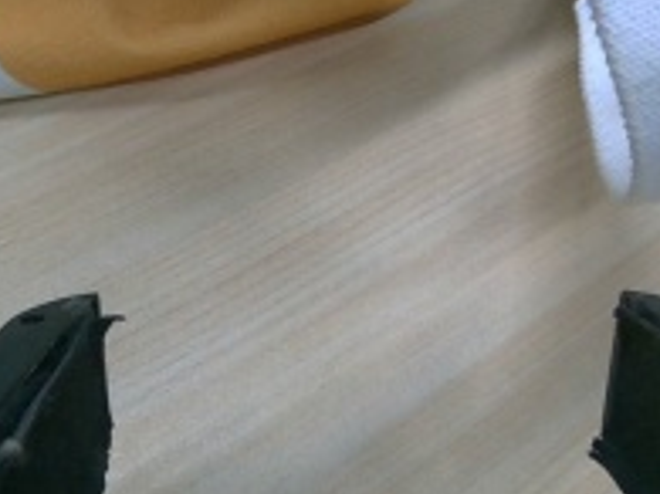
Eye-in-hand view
Q: Out of the surface at (x=93, y=76) and the surface at (x=438, y=475), which is closer in?
[1] the surface at (x=93, y=76) [2] the surface at (x=438, y=475)
A: 2
Q: What is the depth value of the surface at (x=154, y=458)?
[1] 26cm [2] 12cm
A: 2
Q: what is distance of the surface at (x=580, y=96) to the camera
[1] 14cm [2] 19cm
A: 2
Q: need distance the surface at (x=154, y=458) to the surface at (x=438, y=475)
[1] 11cm [2] 5cm [3] 2cm
A: 2
Q: Give the depth of the surface at (x=214, y=353) relative to the camera.
[1] 14cm [2] 9cm [3] 21cm
A: 1
Q: What distance is the surface at (x=380, y=431) from the camera at?
[1] 3cm [2] 8cm [3] 13cm [4] 5cm
A: 3
Q: Guess how far the surface at (x=252, y=431) is from the lens.
[1] 13cm [2] 9cm
A: 1
